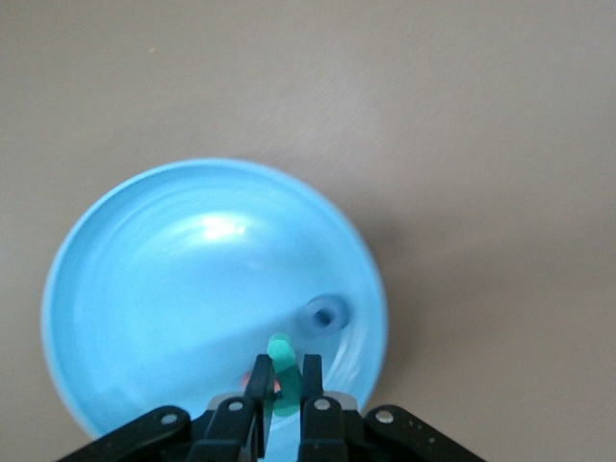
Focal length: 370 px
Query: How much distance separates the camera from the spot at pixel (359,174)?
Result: roughly 23.1 cm
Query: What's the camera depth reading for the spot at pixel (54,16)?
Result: roughly 21.8 cm
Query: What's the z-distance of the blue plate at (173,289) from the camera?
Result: roughly 23.1 cm
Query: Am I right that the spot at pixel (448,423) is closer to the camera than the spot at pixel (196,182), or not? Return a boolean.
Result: false
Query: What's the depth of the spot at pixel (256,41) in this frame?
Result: roughly 22.2 cm
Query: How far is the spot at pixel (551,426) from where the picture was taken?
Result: roughly 25.1 cm
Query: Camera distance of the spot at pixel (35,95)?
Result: roughly 22.3 cm
